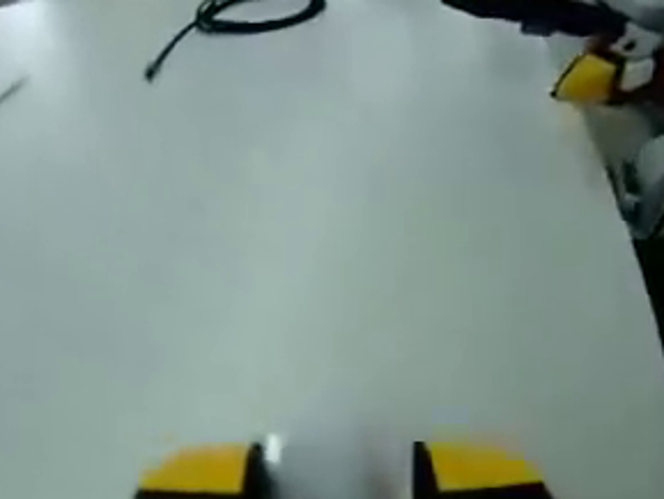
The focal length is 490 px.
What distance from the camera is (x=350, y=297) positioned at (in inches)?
8.64

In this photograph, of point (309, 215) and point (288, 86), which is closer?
point (309, 215)

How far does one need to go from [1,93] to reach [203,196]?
14.97 inches

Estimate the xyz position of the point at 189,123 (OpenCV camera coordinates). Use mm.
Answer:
(-107, -93, 342)

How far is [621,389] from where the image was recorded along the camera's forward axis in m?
0.171

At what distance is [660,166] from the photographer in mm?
432

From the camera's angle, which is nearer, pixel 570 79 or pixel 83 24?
pixel 570 79

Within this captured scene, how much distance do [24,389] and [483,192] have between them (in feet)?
0.862

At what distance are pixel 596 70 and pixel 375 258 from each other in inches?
7.54

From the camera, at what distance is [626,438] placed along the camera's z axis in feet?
0.511

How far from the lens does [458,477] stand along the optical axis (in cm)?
9.2

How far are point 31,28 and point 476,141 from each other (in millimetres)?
755

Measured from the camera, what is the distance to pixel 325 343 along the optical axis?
0.666ft

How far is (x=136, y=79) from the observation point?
0.416m

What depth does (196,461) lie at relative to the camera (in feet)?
0.327

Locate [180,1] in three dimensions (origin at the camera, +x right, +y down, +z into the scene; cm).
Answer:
(-22.0, -35.5, 60.9)

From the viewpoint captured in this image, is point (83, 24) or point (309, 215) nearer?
point (309, 215)

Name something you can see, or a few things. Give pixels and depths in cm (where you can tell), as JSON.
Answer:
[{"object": "black Type-C cable", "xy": [263, 8]}, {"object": "white table", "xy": [161, 267], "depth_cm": 24.0}]
